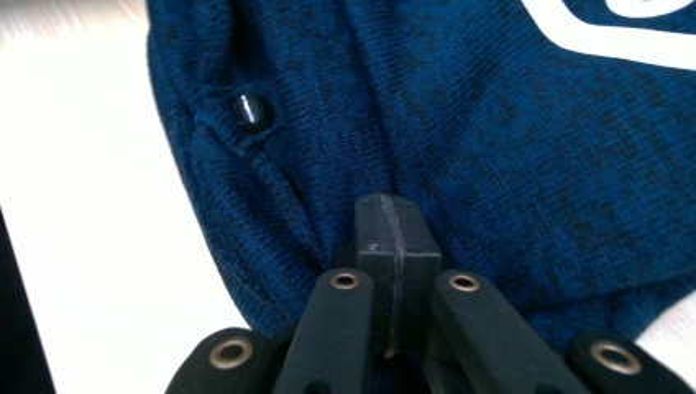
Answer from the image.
The z-distance from the camera to the blue fabric is 4.0in.
The width of the small dark button is 0.5in.
The camera depth at the small dark button is 4.7in.
The vector from the blue fabric at (531, 135) to the small dark button at (251, 109) has a length of 3.4in.
